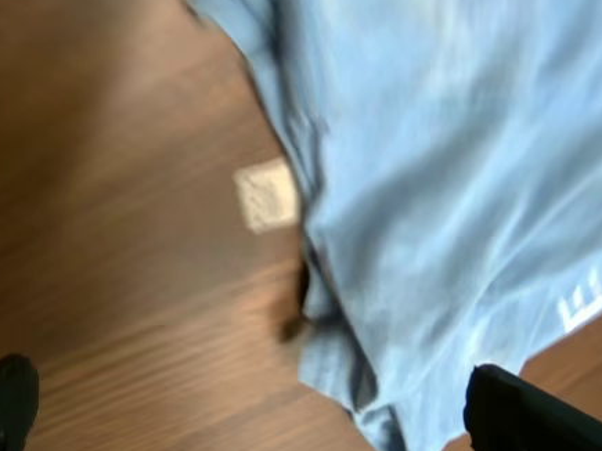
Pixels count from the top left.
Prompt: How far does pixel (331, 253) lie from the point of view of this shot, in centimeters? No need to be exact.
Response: 19 cm

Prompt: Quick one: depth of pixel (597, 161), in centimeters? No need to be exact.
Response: 22 cm

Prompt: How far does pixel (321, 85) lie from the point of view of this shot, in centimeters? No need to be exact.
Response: 16 cm

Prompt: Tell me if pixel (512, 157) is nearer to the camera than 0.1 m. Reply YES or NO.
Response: NO

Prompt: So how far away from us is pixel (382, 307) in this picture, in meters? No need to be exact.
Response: 0.19 m

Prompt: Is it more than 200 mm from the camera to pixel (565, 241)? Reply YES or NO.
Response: YES

